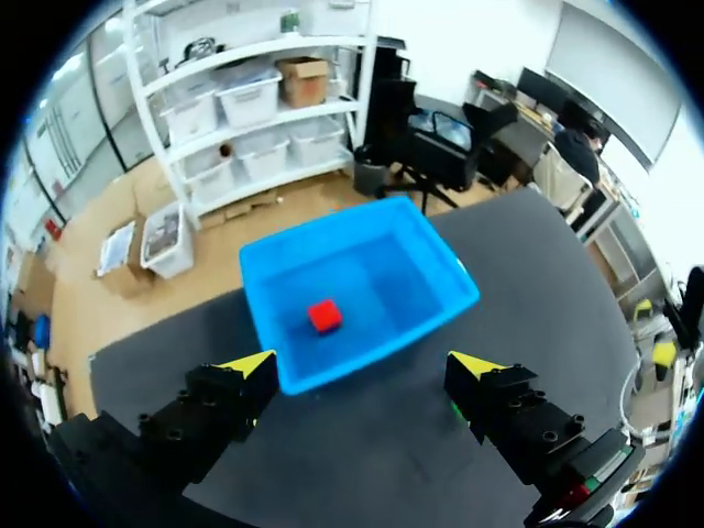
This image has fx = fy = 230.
Camera-to-spot at (510, 414) range?
a. 0.3 inches b. 0.5 inches c. 0.9 inches d. 1.6 inches
d. 1.6 inches
camera to the spot at (359, 311) distance pls
a. 11.4 inches b. 15.9 inches c. 22.3 inches
a. 11.4 inches
Depth of the spot at (339, 97) from the viewer?
a. 26.2 inches b. 42.4 inches
b. 42.4 inches
The spot at (257, 221) is further than the spot at (545, 320) by how much?
a. 55.5 inches b. 37.3 inches
b. 37.3 inches
What's the length of the vector from the spot at (339, 97) to the spot at (359, 311)?
a. 52.1 inches b. 97.1 inches
a. 52.1 inches
What's the range from the camera to the spot at (487, 337)?
a. 5.5 inches b. 11.2 inches
b. 11.2 inches
Give the 3D distance separating the spot at (487, 337) and the spot at (510, 414).
a. 20.6 inches b. 37.3 inches c. 67.6 inches d. 11.4 inches
d. 11.4 inches
What distance separates the spot at (290, 455) from the camera?
a. 11.8 inches b. 7.4 inches
b. 7.4 inches
